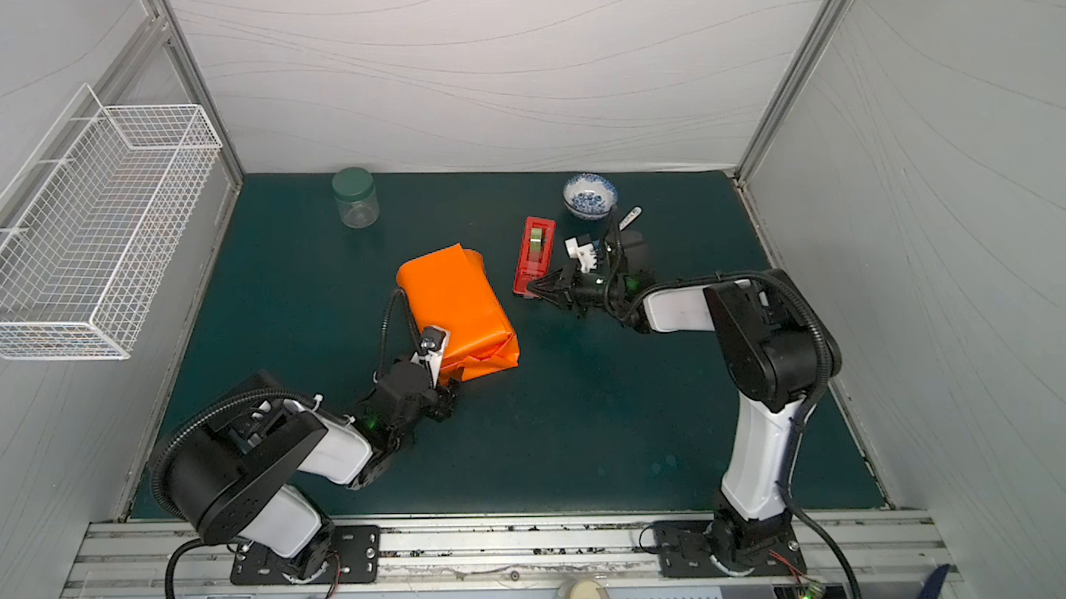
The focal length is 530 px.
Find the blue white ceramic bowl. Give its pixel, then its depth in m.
(587, 197), 1.183 m
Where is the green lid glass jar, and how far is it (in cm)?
(354, 188), 107.7 cm
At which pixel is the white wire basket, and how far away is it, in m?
(83, 254), 0.704 m
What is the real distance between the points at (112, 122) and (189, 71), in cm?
28.0
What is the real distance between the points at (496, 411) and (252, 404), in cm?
49.1
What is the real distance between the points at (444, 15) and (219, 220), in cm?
68.1
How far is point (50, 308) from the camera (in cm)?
65.0
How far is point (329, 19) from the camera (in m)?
0.985
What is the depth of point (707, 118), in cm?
118.0
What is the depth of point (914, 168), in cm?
80.9
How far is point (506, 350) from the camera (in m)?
0.916
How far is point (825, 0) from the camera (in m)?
0.959
